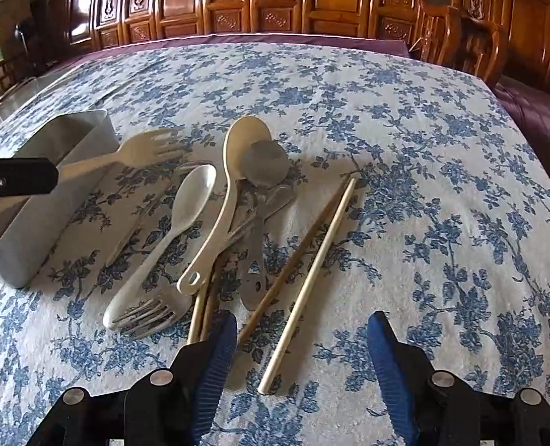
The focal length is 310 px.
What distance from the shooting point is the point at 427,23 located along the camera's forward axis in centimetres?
74.4

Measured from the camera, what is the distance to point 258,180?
10.58 inches

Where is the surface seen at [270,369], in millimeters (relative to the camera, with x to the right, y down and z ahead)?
(-4, 82, 160)

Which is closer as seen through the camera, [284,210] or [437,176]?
[284,210]

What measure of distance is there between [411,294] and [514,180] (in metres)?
0.222

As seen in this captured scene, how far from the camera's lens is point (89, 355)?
6.66 inches

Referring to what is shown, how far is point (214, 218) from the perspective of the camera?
24.6 centimetres

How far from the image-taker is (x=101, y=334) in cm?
18.0

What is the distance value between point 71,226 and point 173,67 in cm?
40.7

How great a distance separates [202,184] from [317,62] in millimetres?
377

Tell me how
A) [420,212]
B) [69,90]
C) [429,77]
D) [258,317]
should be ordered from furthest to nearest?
[69,90] > [429,77] > [420,212] > [258,317]

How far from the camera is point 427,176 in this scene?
27.4 centimetres

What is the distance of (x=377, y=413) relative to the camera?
0.141 m

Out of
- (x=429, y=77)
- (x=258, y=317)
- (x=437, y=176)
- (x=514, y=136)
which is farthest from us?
(x=429, y=77)

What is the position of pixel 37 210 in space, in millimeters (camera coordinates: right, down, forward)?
(-206, -15, 210)

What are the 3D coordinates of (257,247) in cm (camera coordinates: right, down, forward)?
(-1.3, 1.8, 22.5)

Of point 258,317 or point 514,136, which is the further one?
point 514,136

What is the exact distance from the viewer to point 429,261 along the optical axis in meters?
0.208

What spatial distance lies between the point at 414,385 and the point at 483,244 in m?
0.202

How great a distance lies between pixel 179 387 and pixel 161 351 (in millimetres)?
115

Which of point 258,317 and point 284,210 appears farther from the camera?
point 284,210

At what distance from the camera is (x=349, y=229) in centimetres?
23.3

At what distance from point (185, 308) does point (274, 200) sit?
0.114 metres
